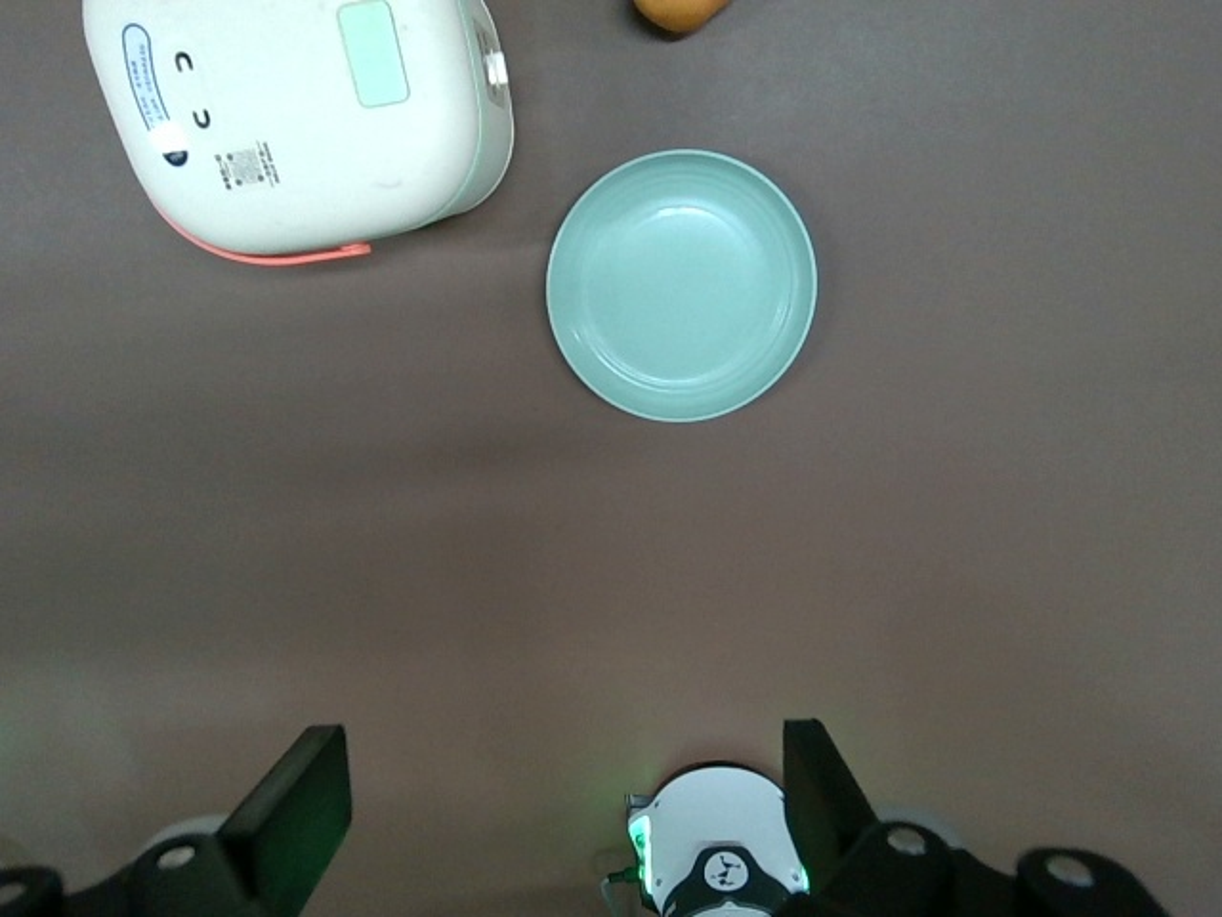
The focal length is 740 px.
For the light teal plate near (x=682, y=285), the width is 20 cm.
